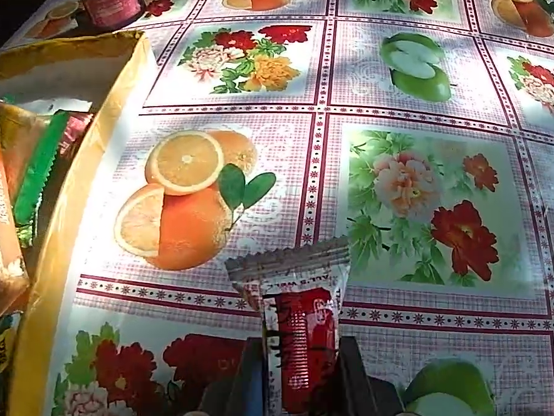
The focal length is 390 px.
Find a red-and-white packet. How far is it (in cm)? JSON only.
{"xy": [296, 285], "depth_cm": 11.4}
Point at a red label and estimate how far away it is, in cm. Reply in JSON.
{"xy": [112, 7], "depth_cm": 26.9}
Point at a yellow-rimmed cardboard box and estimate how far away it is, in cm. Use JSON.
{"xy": [108, 73], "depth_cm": 23.7}
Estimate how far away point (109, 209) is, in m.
0.190
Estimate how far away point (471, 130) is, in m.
0.205
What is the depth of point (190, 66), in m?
0.246
